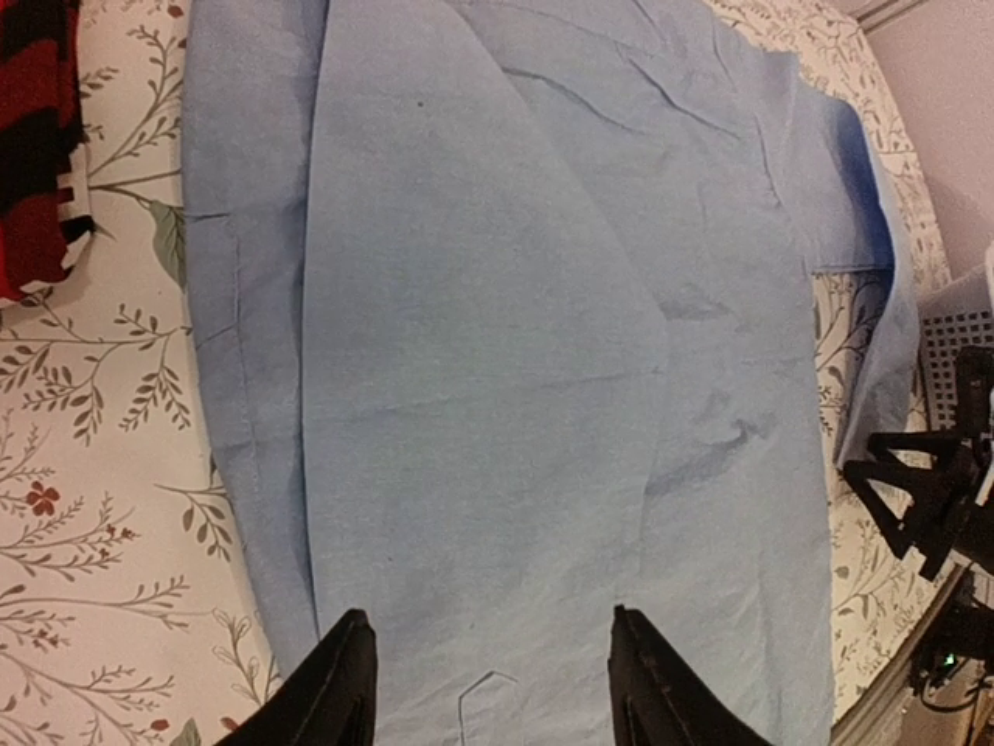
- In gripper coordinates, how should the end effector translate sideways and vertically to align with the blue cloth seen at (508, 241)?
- 0.006 m right; 0.041 m up
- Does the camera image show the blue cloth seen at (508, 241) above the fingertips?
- yep
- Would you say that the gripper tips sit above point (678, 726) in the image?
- yep
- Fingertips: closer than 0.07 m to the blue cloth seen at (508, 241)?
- nope
